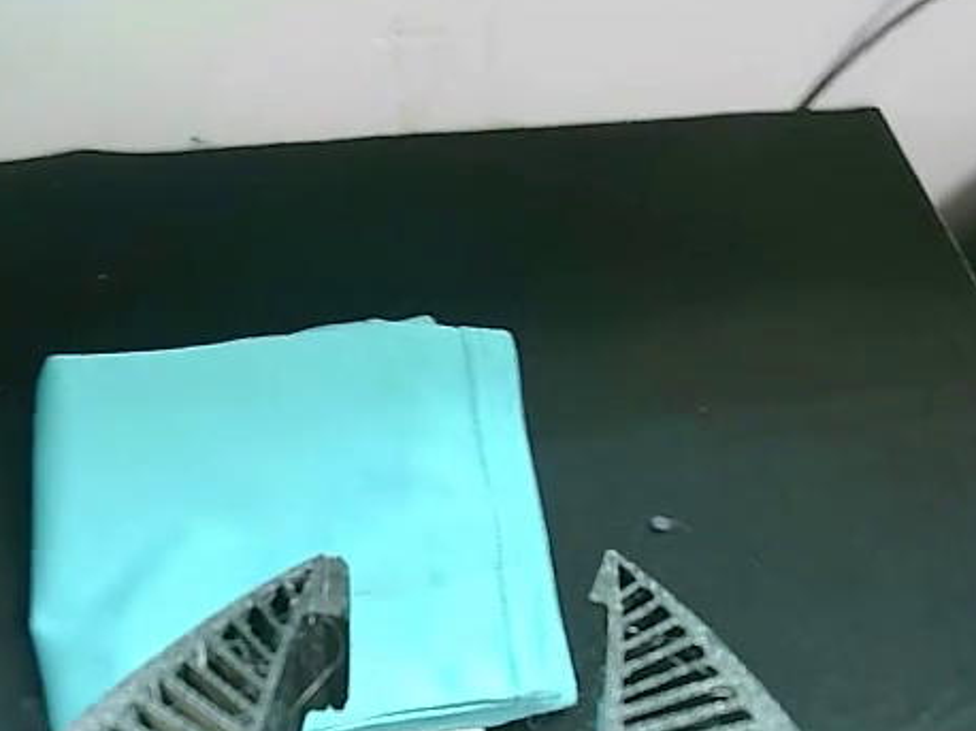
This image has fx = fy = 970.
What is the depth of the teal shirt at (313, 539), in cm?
33.5
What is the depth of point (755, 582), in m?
0.368
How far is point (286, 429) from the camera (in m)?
0.348
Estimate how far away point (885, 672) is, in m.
0.358
